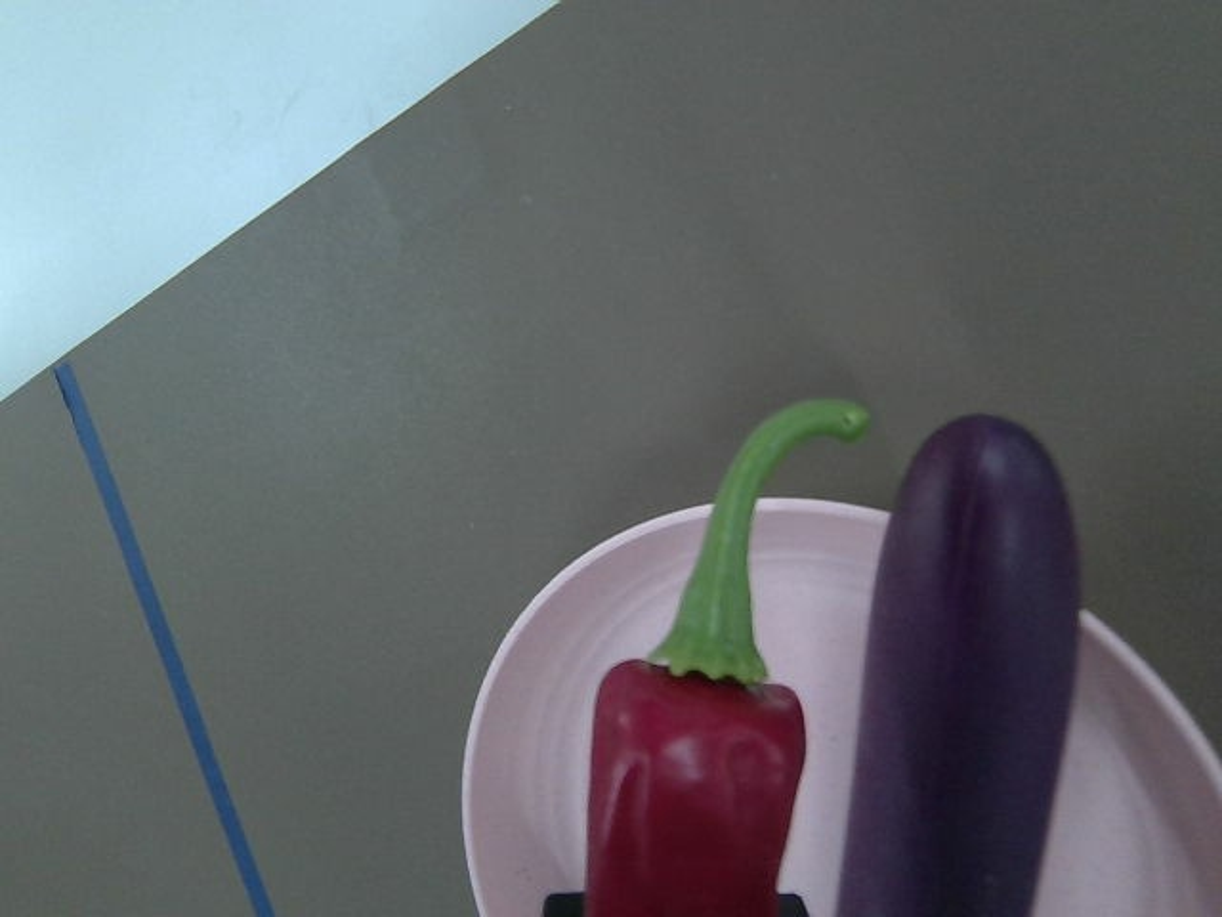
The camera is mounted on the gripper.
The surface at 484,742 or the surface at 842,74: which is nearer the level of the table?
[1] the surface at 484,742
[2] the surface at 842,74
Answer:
2
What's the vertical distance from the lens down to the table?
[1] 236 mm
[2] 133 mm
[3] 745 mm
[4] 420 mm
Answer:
1
